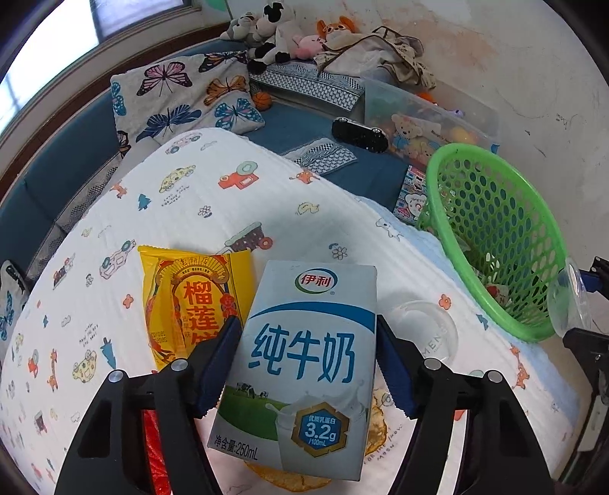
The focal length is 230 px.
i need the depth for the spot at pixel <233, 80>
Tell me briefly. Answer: About 28.9 in from the camera.
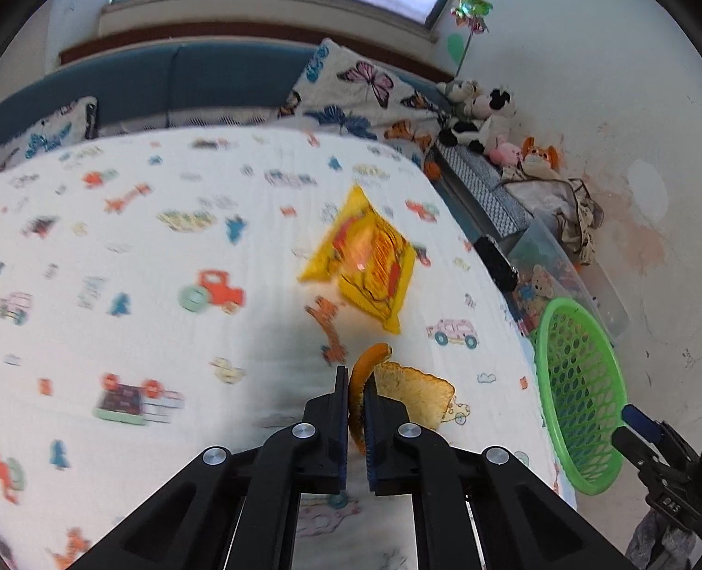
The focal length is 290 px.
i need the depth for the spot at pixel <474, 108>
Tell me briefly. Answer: About 37.9 in from the camera.
